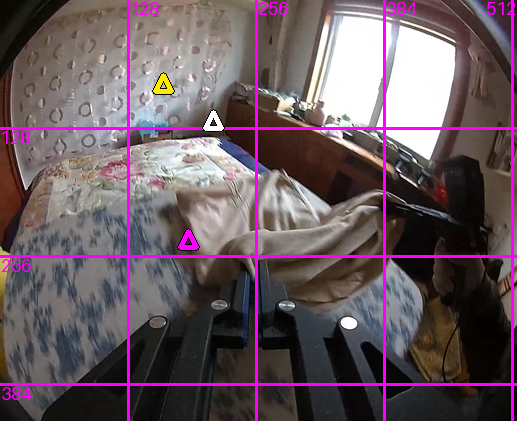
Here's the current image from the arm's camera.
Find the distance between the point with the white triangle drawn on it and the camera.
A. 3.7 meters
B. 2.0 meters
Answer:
B
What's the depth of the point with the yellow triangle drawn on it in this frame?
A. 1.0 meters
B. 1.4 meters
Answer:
B
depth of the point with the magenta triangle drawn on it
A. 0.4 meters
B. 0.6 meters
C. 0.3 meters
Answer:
C
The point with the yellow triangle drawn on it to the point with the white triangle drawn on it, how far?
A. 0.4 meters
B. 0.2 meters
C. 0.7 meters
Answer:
C
